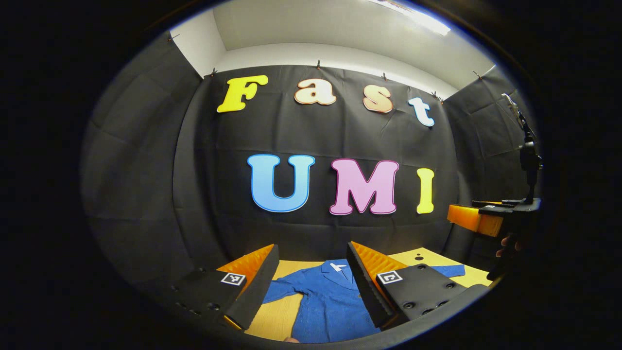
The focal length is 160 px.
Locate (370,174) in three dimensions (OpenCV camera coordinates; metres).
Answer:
(0.322, -0.023, 0.776)

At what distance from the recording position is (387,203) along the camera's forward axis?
764mm

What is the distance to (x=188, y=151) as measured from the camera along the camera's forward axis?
0.687 metres

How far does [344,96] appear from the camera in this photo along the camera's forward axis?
80.0 cm

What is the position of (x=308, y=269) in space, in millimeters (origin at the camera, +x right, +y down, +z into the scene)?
(-4, 523, 663)

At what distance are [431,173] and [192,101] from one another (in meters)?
1.659

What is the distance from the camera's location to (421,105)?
81.6 cm

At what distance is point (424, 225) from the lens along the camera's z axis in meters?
0.773

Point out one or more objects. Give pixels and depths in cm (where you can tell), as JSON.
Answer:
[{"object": "counter", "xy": [277, 318]}, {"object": "sleeve", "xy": [285, 290], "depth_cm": 45.6}]

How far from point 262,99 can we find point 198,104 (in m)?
0.446

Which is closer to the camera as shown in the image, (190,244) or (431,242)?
(190,244)

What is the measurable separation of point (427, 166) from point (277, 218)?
3.217ft

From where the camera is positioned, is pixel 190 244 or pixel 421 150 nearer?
pixel 190 244

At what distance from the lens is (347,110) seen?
79.4 centimetres

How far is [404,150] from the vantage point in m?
0.791

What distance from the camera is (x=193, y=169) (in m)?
0.702

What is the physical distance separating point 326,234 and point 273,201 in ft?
1.098
